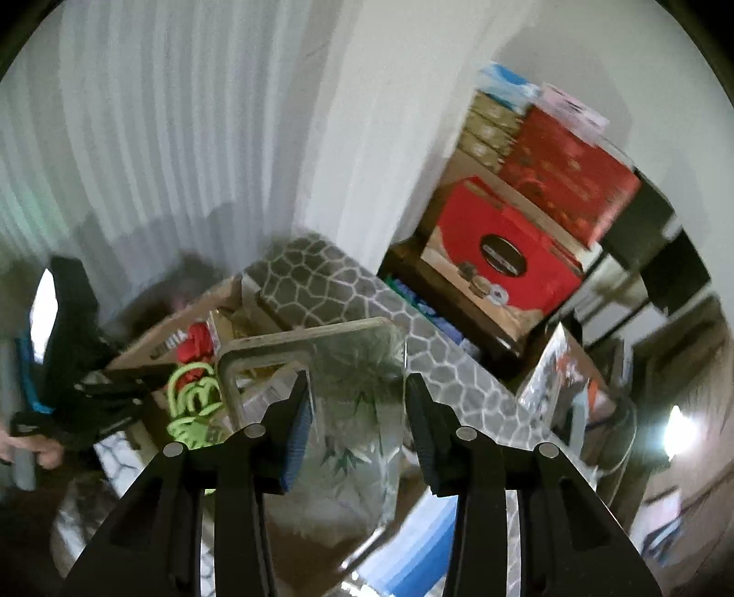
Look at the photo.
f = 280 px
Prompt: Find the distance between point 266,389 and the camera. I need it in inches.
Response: It's about 5.1 inches away.

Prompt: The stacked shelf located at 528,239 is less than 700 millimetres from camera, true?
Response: yes

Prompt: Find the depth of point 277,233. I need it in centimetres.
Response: That's 46.9 centimetres.

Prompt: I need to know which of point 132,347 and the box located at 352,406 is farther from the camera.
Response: Point 132,347 sits farther back.

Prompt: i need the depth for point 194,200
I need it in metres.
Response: Its depth is about 0.365 metres.

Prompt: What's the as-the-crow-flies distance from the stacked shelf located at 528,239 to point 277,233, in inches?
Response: It's about 18.6 inches.

